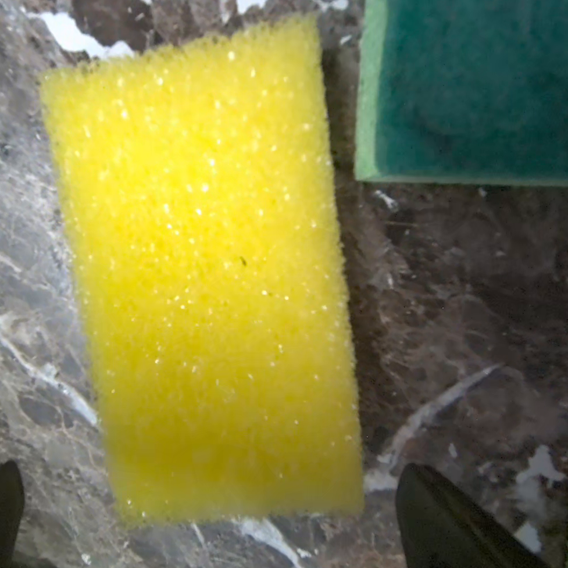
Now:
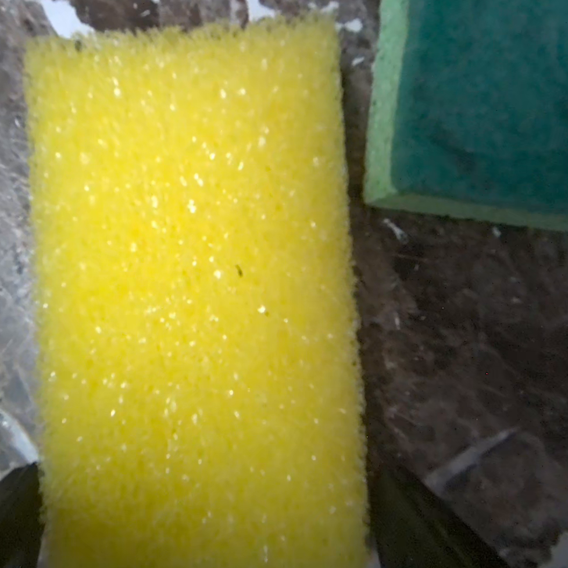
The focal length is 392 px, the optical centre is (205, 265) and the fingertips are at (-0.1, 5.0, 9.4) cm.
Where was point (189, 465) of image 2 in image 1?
[216, 418]
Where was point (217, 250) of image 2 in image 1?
[224, 244]
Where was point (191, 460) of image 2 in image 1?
[217, 414]
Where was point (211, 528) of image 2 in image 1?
[237, 463]
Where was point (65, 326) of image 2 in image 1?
[105, 317]
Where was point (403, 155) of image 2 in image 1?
[384, 143]
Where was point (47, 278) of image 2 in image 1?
[85, 280]
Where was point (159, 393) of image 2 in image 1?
[186, 365]
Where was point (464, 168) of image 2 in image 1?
[440, 150]
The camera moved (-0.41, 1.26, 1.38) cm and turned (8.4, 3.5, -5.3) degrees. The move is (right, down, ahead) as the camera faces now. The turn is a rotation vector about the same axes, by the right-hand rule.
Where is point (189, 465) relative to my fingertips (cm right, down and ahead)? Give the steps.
Same point in image 1: (216, 418)
Lens distortion: small
Corrected for the turn = (216, 418) rotated by (-8.4, -3.5, 5.3) degrees = (174, 488)
Disparity in y = 488 - 465 = 23 px
Pixels from centre = 488 - 265 = 223 px
Depth = (focal length * move down - pixels from centre * move ahead) / disparity = (392 * 1.26 - 223 * 1.38) / 23 = (493.92 - 307.74) / 23 = 186.18 / 23 = 8.1 cm
Right of the camera: about -0.3 cm
Down from the camera: about 3.9 cm
Offset = (right, down, depth) - fingertips = (-0.3, 3.9, 8.1) - (-0.1, 5.0, 9.4) = (-0.2, -1.1, -1.3) cm
Between the fingers? maybe
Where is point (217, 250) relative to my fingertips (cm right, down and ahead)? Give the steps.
Same point in image 1: (224, 244)
Lens distortion: small
Corrected for the turn = (224, 244) rotated by (-8.4, -3.5, 5.3) degrees = (199, 302)
Disparity in y = 302 - 250 = 52 px
Pixels from centre = 302 - 265 = 37 px
Depth = (focal length * move down - pixels from centre * move ahead) / disparity = (392 * 1.26 - 37 * 1.38) / 52 = (493.92 - 51.06) / 52 = 442.86 / 52 = 8.5 cm
Right of the camera = (x - centre x) * depth / focal length = (217 - 205) * 8.5 / 392 = 0.3 cm
Down from the camera = (y - centre y) * depth / focal length = (250 - 265) * 8.5 / 392 = -0.3 cm
Offset = (right, down, depth) - fingertips = (0.3, -0.3, 8.5) - (-0.1, 5.0, 9.4) = (0.4, -5.3, -0.9) cm
Between the fingers? no
